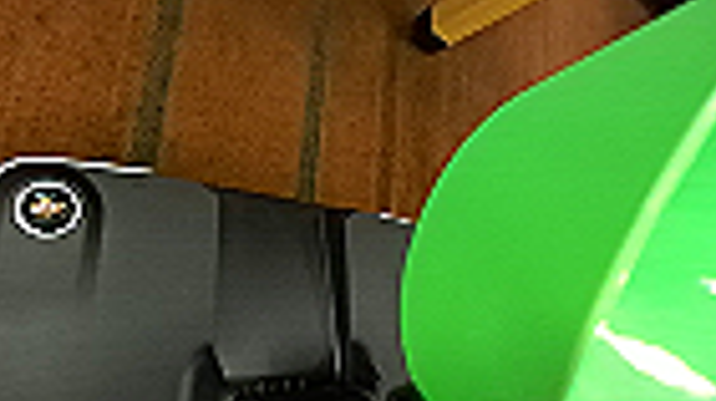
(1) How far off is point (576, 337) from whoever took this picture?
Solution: I'd estimate 8.6 centimetres.
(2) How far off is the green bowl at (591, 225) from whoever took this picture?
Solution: I'd estimate 9.1 centimetres.
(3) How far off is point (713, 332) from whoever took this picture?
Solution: I'd estimate 15.8 centimetres.
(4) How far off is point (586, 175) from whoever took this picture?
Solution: I'd estimate 9.7 centimetres.
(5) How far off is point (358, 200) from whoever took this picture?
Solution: I'd estimate 104.1 centimetres.
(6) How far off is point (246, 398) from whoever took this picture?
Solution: I'd estimate 46.1 centimetres.
